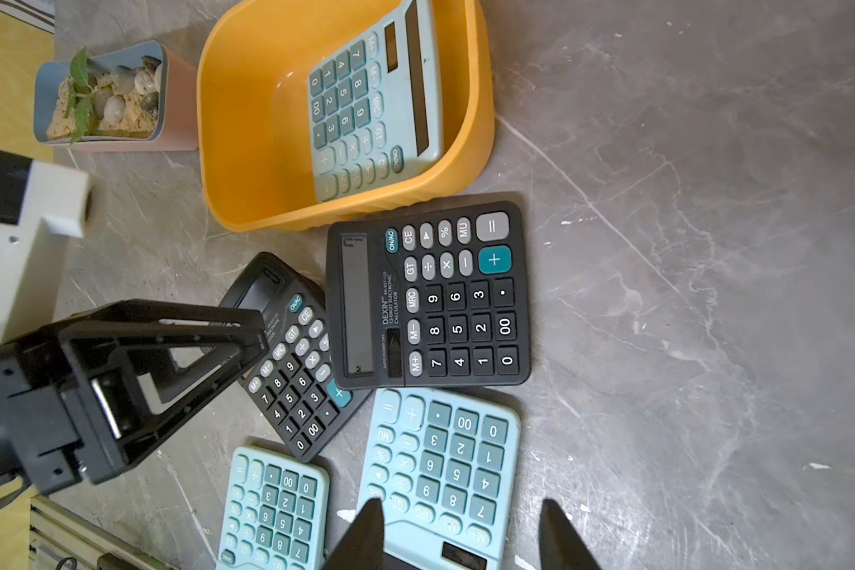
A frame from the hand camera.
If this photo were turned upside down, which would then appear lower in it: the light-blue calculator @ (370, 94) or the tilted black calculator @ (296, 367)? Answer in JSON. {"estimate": "the light-blue calculator"}
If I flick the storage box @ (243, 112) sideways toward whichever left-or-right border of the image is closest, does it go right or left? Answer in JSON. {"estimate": "left"}
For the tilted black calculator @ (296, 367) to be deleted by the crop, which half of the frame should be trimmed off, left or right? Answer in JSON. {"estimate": "left"}
